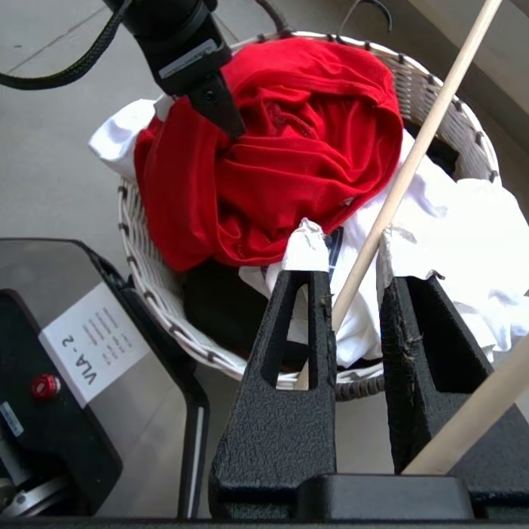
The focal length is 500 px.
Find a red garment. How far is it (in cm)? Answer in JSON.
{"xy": [230, 192], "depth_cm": 39.7}
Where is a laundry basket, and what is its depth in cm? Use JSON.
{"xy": [417, 85], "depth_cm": 49.0}
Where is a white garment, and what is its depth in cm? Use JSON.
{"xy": [457, 221], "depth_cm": 39.3}
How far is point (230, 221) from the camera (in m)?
0.40
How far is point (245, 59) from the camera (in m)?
0.41
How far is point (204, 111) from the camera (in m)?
0.34
